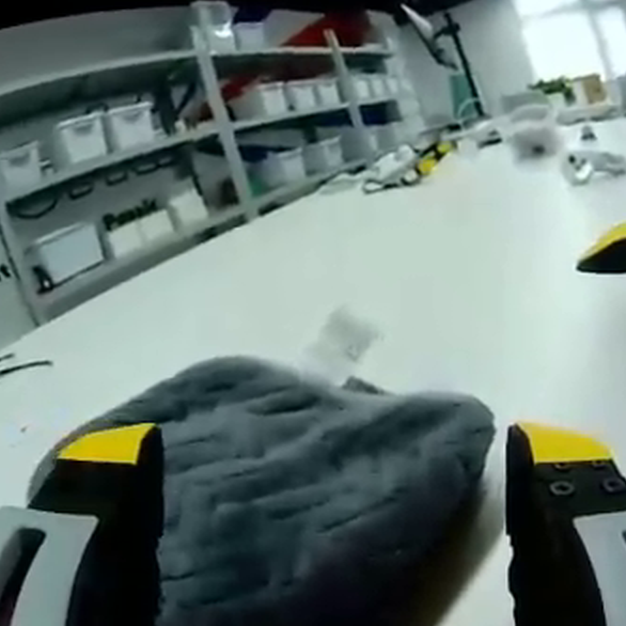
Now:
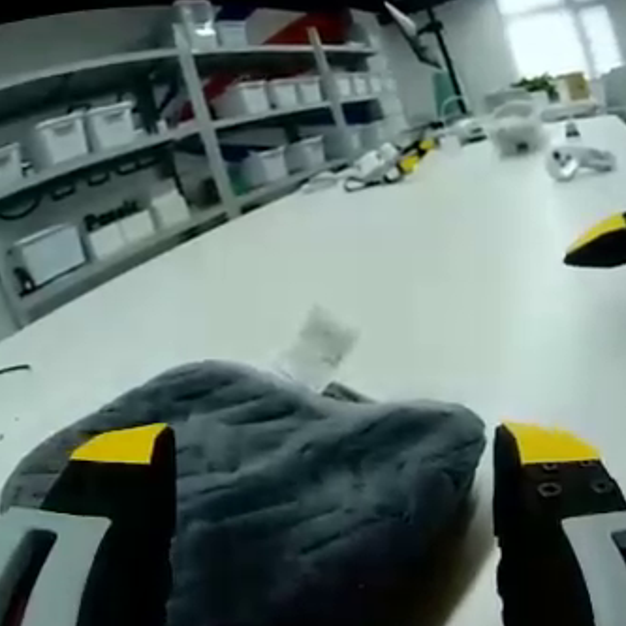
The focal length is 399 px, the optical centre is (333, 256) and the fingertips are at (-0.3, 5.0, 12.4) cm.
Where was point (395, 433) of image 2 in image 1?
[411, 423]
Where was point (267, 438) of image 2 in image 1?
[291, 427]
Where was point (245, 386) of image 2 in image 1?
[269, 379]
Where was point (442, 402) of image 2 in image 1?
[455, 393]
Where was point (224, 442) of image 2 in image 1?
[250, 431]
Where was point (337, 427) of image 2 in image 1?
[356, 418]
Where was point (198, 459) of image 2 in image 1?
[226, 446]
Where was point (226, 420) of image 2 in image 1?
[252, 410]
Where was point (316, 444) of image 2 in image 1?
[337, 433]
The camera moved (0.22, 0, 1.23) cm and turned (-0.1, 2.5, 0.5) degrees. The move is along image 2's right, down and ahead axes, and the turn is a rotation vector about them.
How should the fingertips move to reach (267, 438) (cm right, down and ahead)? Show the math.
In image 1: (291, 427)
Lens distortion: too large to triangulate
Estimated depth ~ 15.0 cm
Right of the camera ~ -2.7 cm
Down from the camera ~ 7.5 cm
From the fingertips = (right, down, depth) - fingertips = (-2.7, 7.5, 15.0) - (-0.3, 5.0, 12.4) = (-2.4, 2.5, 2.6) cm
Between the fingers? no
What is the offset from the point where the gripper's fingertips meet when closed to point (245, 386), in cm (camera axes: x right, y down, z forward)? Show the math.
In image 1: (269, 379)
Lens distortion: small
With the camera's turn undone = (269, 379) rotated by (0.1, -2.5, -0.5) degrees = (252, 380)
Disparity in x = 252 - 245 = 7 px, too small to triangulate
Estimated depth ~ 18.6 cm
Right of the camera ~ -4.3 cm
Down from the camera ~ 6.4 cm
From the fingertips = (right, down, depth) - fingertips = (-4.3, 6.4, 18.6) - (-0.3, 5.0, 12.4) = (-4.0, 1.4, 6.2) cm
Between the fingers? no
